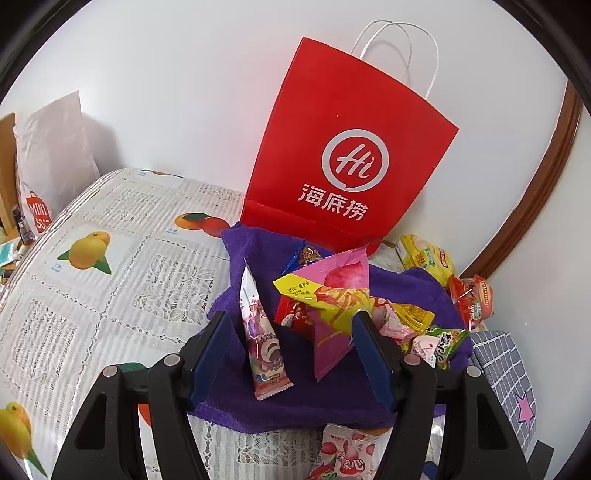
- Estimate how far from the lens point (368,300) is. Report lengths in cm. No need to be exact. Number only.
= 19
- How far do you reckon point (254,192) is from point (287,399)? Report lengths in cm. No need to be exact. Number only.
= 25
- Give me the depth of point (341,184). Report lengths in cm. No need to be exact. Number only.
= 27
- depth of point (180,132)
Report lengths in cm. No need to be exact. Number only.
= 32
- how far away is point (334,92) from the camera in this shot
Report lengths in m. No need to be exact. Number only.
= 0.19
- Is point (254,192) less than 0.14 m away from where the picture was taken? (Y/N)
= N.
